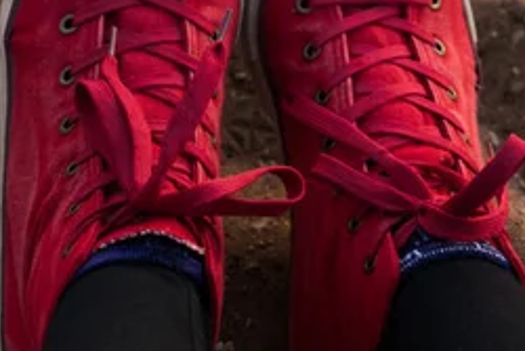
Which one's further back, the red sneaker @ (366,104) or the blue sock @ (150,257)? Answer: red sneaker
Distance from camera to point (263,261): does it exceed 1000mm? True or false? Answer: False
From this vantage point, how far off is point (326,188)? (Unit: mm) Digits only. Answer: 625
